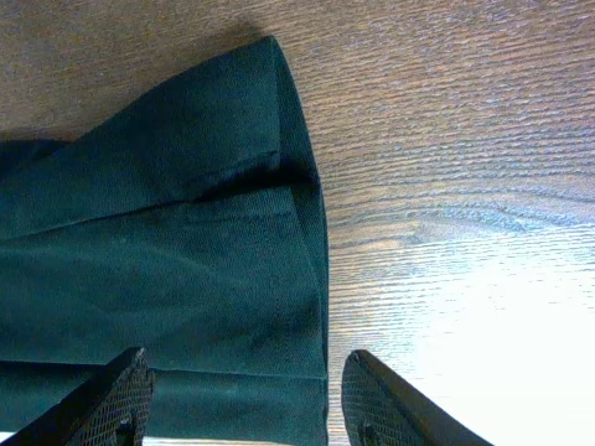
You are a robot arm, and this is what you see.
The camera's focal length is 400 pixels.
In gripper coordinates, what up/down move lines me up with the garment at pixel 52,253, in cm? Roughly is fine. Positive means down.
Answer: 3
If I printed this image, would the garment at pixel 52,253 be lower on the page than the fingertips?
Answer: no
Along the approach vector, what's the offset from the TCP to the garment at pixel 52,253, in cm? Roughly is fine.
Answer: 11
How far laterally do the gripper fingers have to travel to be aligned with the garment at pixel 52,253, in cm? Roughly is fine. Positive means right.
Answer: -10
